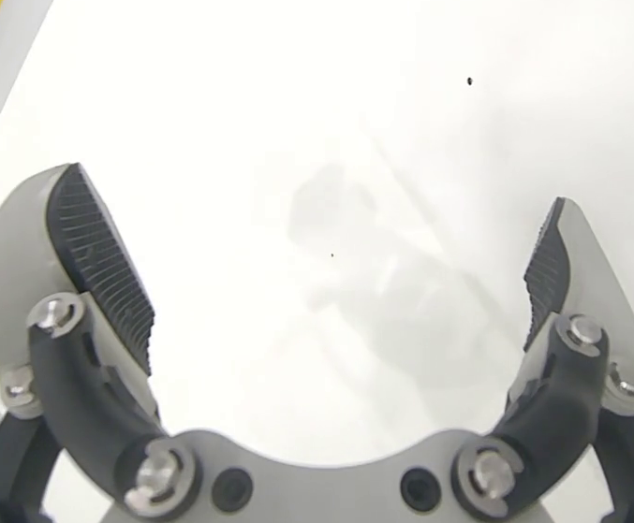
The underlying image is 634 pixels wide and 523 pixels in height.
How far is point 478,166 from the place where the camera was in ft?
0.461

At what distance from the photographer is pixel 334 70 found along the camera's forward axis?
6.27 inches

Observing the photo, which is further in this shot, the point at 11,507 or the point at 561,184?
the point at 561,184

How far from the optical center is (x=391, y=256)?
0.165m

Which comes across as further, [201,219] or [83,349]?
[201,219]

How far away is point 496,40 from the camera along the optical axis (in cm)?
12.8

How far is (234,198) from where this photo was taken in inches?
7.79

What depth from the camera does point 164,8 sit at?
0.653 feet

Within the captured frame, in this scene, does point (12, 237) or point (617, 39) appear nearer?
point (12, 237)

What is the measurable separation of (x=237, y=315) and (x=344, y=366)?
0.056 meters

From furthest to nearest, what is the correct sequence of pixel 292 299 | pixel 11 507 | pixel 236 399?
pixel 236 399
pixel 292 299
pixel 11 507

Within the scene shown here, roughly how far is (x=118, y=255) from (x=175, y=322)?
13.7cm

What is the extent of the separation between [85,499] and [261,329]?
207 mm

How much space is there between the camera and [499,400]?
0.157 m

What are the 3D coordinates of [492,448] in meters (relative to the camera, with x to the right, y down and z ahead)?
(0.026, 0.027, 0.069)

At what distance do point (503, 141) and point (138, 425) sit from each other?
0.122 meters

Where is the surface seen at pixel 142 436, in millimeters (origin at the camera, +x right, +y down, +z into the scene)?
(-25, 25, 71)

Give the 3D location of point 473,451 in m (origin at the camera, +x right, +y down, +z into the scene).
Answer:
(0.023, 0.027, 0.068)

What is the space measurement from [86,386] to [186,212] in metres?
0.151

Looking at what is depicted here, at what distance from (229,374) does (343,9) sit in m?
0.168

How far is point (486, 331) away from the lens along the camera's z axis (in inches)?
6.03

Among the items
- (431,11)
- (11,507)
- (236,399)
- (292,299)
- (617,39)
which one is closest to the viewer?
(11,507)

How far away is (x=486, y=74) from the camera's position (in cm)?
13.2
